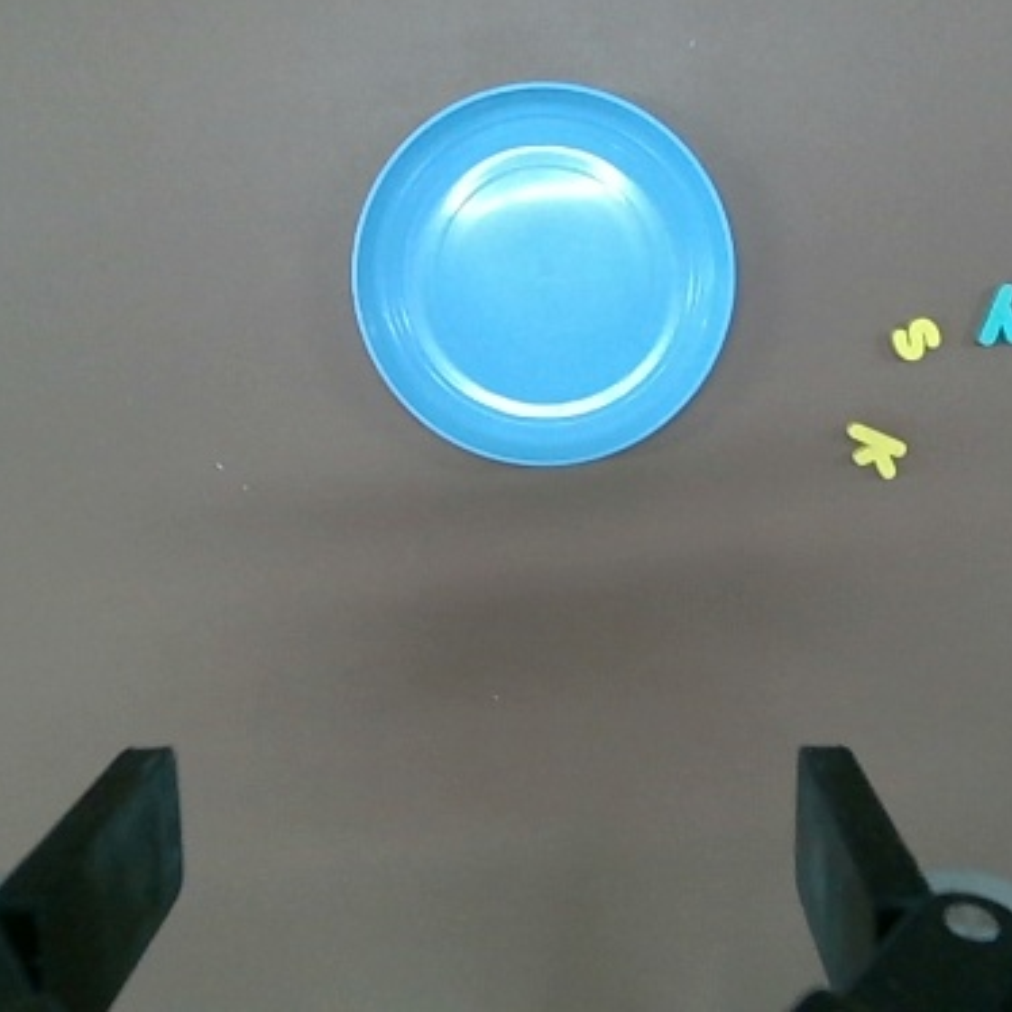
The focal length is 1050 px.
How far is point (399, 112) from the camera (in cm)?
55.5
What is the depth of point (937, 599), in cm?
58.5
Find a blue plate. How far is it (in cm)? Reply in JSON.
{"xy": [545, 255], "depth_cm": 55.8}
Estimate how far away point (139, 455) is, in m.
0.580
